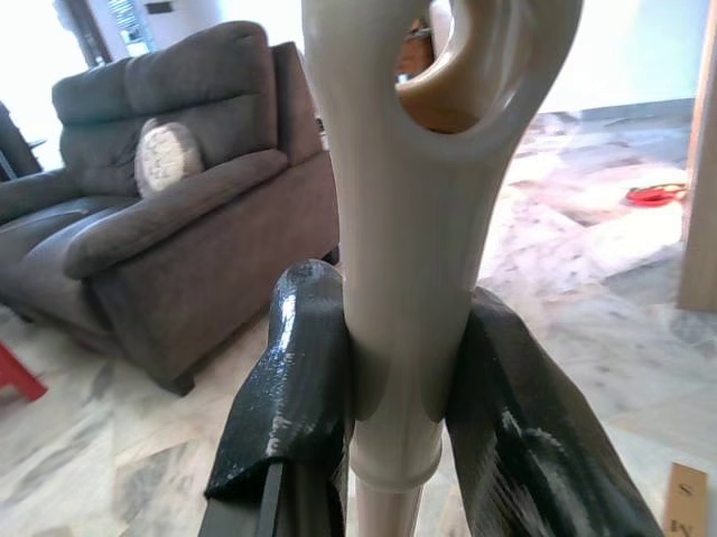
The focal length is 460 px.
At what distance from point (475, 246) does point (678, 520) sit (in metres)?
0.949

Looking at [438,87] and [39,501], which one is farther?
[39,501]

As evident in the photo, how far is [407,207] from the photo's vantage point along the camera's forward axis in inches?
2.30

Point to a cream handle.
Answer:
(408,225)

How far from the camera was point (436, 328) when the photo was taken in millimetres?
70

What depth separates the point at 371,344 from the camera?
0.073m

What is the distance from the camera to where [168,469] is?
107.9cm

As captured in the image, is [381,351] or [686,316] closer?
[381,351]

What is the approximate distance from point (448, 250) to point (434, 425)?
4.3 cm

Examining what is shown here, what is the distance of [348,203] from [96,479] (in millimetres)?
1335

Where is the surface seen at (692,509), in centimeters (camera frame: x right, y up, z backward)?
(55.5, -41.0, -75.8)

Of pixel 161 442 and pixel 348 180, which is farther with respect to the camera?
pixel 161 442

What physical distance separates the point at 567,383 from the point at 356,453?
0.049m

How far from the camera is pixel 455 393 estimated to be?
0.082 meters

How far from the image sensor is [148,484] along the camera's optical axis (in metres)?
1.054

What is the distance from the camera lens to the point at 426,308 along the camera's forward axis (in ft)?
0.220

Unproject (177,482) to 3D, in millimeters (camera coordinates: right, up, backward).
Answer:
(-426, -504, -1043)

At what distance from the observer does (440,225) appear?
6.0 cm
